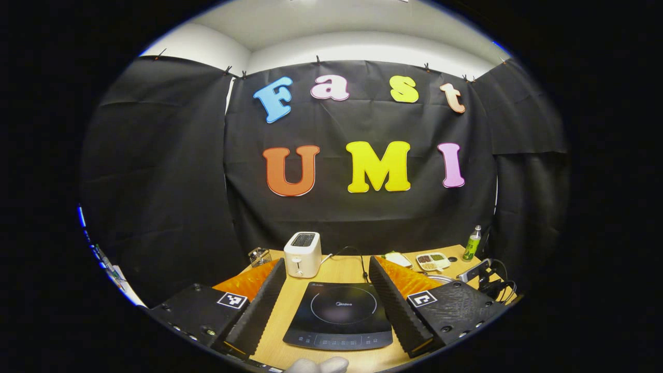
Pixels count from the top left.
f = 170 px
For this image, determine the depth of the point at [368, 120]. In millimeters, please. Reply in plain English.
Seen from the camera, the point at [368, 120] lies at a depth of 752 mm.
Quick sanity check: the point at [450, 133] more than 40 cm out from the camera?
yep
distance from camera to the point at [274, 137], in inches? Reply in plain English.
The point at [274, 137] sits 31.5 in from the camera.
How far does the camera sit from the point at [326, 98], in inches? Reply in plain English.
Relative to the camera, the point at [326, 98] sits at a depth of 29.6 in.
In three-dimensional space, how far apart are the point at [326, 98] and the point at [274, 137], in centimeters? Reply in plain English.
The vector from the point at [326, 98] to the point at [274, 137] has a length of 36.6 cm.
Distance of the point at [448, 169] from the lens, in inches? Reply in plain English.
The camera is separated from the point at [448, 169] by 28.7 in.
